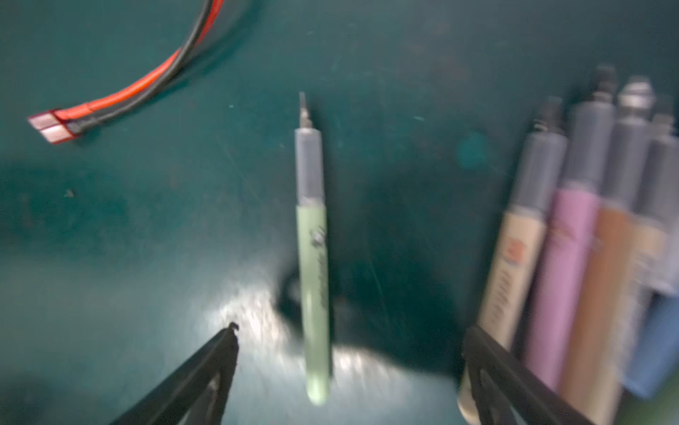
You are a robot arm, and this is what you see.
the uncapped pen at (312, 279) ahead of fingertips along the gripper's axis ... 1.9 centimeters
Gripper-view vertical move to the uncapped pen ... Up
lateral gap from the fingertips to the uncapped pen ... Left by 1.6 centimeters
